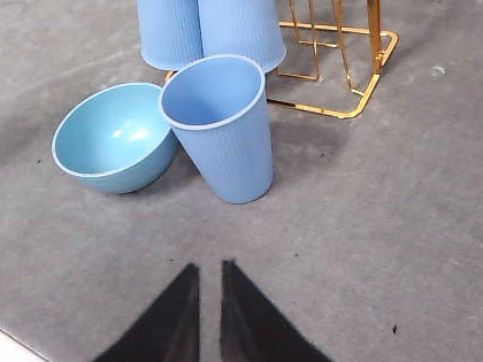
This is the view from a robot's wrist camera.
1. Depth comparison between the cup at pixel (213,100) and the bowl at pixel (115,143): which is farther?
the bowl
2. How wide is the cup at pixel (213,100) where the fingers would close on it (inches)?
roughly 3 in
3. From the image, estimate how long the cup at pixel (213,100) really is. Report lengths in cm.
roughly 12 cm
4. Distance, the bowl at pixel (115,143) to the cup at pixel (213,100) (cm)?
roughly 14 cm
